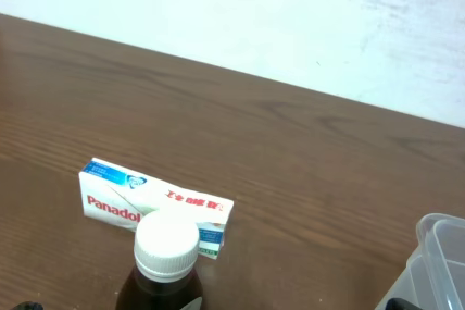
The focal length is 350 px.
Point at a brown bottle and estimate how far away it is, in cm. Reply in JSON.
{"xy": [161, 296], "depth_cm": 17.1}
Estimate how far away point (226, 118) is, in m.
0.475
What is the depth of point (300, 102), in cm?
54.0
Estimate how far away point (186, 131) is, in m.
0.438
